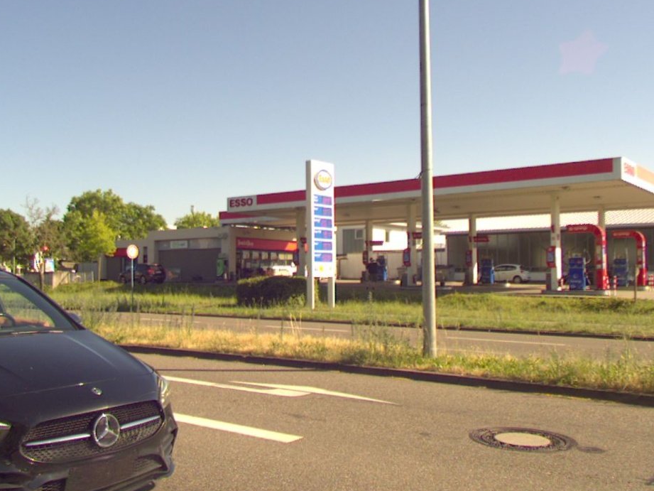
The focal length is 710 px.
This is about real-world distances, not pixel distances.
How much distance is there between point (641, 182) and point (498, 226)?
27.8 metres

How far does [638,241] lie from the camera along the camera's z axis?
4381 cm

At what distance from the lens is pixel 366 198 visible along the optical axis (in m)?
39.7

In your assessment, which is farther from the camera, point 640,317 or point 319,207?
point 319,207

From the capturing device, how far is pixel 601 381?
27.7 feet

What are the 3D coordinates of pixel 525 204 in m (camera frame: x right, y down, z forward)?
(11.64, -2.34, 44.32)

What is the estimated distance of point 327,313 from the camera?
30.0 meters

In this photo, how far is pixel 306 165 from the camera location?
31402mm

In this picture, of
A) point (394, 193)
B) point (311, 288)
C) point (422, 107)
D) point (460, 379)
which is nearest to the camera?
point (460, 379)

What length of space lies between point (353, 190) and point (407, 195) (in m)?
3.37

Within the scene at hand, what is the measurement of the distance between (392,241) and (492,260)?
26.9 metres

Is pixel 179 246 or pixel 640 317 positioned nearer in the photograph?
pixel 640 317

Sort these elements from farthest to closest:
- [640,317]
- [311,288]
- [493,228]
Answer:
[493,228] → [311,288] → [640,317]

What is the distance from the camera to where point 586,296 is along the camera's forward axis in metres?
36.3

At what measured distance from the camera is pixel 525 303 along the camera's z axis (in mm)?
31571

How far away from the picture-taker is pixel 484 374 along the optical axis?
9.11 metres

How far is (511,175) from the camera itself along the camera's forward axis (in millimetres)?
35314

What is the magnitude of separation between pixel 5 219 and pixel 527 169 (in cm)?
5356

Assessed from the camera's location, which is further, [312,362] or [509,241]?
[509,241]

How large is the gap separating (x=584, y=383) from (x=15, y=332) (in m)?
6.35

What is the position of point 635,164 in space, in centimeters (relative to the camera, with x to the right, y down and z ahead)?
(1397, -361, 3473)

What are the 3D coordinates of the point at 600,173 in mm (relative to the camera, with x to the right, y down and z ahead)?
(11887, -3081, 33174)

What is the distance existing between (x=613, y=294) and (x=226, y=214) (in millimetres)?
28437
